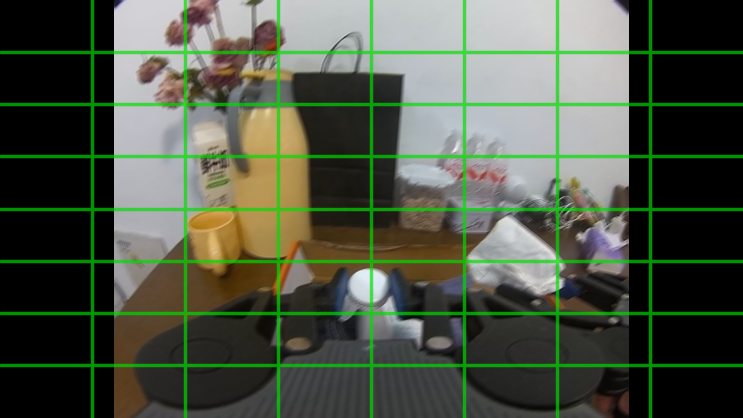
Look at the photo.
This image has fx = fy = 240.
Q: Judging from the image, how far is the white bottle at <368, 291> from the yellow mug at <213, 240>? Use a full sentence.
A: The vector from the white bottle at <368, 291> to the yellow mug at <213, 240> has a length of 28.8 cm.
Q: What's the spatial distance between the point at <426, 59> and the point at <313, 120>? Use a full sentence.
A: The point at <426, 59> and the point at <313, 120> sit about 31.7 cm from each other.
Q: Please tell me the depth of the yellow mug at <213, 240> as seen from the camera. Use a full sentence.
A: The distance from the camera to the yellow mug at <213, 240> is 30.3 cm.
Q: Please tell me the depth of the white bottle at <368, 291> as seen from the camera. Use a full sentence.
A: The scene depth at the white bottle at <368, 291> is 13.2 cm.
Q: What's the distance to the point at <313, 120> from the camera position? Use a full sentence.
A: Relative to the camera, the point at <313, 120> sits at a depth of 44.5 cm.
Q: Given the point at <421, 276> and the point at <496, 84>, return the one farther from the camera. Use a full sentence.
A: Between the point at <421, 276> and the point at <496, 84>, the one lying at greater depth is the point at <496, 84>.
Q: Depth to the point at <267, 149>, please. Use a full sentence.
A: The scene depth at the point at <267, 149> is 32.0 cm.
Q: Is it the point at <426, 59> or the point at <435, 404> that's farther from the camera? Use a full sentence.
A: Depth comparison of the point at <426, 59> and the point at <435, 404>: the farther is the point at <426, 59>.
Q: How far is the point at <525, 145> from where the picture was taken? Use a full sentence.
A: The depth of the point at <525, 145> is 57.7 cm.
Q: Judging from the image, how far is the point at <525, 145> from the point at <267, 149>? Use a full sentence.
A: In the real scene, the point at <525, 145> and the point at <267, 149> are separated by 66.9 cm, point to point.
